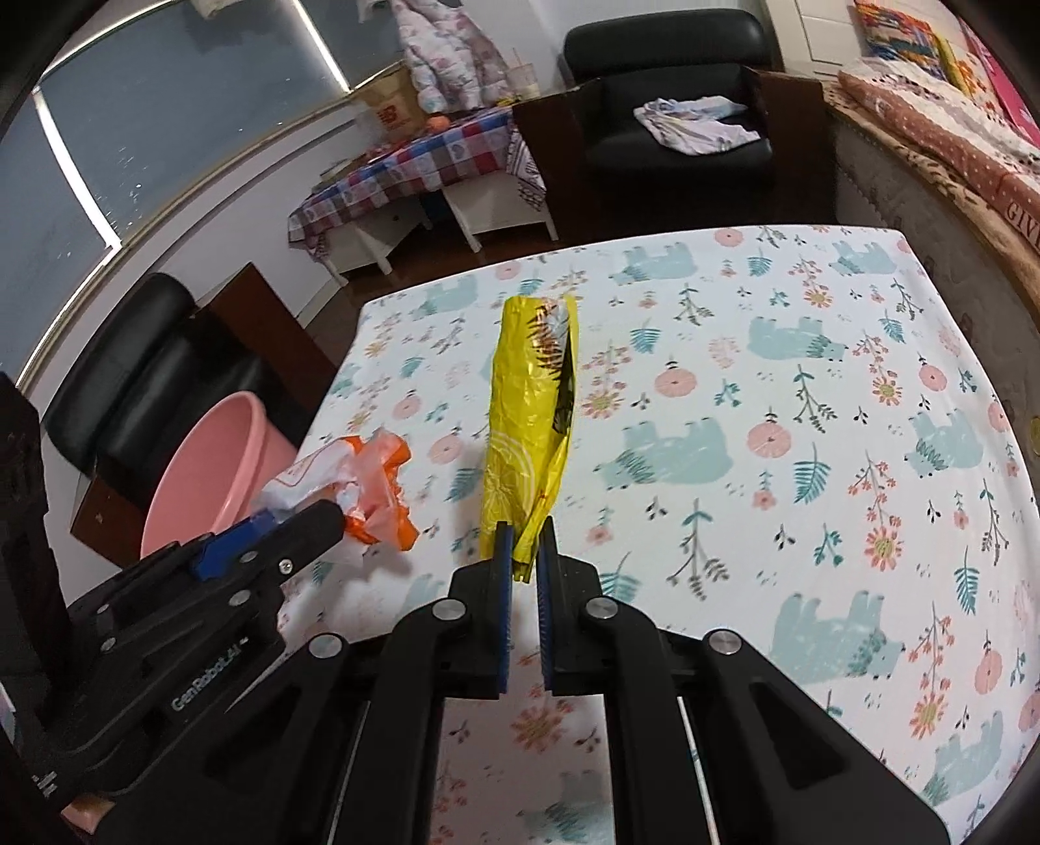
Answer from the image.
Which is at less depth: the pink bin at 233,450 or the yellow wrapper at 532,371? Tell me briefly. That's the yellow wrapper.
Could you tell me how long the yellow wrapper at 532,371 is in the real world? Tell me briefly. That's around 8.8 centimeters.
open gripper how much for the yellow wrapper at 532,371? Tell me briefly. 2.5 centimeters
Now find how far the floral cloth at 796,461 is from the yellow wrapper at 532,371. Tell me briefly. Close to 13.6 centimeters.
